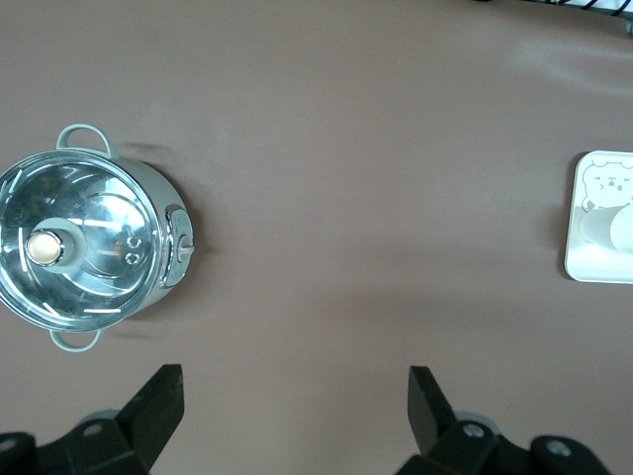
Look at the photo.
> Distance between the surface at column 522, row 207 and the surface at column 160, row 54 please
646 mm
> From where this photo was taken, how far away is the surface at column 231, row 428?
674 mm
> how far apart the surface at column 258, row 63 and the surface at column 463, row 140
356 mm
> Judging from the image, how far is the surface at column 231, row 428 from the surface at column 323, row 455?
171 mm
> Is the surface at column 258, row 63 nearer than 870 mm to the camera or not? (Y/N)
Y
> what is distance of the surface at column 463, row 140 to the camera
633 mm
